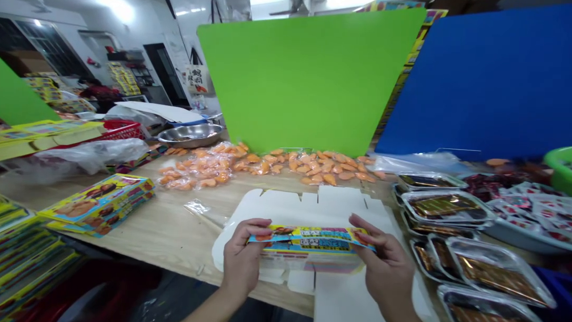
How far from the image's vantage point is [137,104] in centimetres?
101.3

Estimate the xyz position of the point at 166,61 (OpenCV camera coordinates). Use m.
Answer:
(-3.187, -3.532, 4.122)

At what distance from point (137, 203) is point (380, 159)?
899 millimetres

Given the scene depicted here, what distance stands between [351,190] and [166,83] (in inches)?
286.53

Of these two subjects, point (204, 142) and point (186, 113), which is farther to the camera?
point (186, 113)

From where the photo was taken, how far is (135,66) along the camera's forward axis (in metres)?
3.91

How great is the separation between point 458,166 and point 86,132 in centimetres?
162.9

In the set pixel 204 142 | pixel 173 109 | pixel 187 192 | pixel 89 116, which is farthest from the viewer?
pixel 89 116

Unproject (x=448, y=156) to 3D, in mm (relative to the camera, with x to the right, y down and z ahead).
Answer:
(721, -29, 780)

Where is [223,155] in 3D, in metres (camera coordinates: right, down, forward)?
(-0.257, -0.028, 0.657)

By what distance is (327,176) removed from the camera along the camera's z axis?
61.6 centimetres

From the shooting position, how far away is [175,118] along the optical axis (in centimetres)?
100.8

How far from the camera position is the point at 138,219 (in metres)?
0.47

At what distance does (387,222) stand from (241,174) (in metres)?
0.52

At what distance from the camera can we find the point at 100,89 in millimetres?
2429

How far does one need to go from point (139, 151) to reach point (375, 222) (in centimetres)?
99.7

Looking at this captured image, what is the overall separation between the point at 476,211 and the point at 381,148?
490mm

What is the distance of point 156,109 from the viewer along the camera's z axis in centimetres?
102.7

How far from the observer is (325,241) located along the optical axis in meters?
0.27

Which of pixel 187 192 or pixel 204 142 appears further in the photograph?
pixel 204 142

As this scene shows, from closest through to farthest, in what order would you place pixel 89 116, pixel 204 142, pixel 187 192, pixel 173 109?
pixel 187 192 → pixel 204 142 → pixel 173 109 → pixel 89 116

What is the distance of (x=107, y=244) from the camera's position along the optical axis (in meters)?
0.40

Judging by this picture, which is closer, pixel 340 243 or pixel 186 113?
pixel 340 243
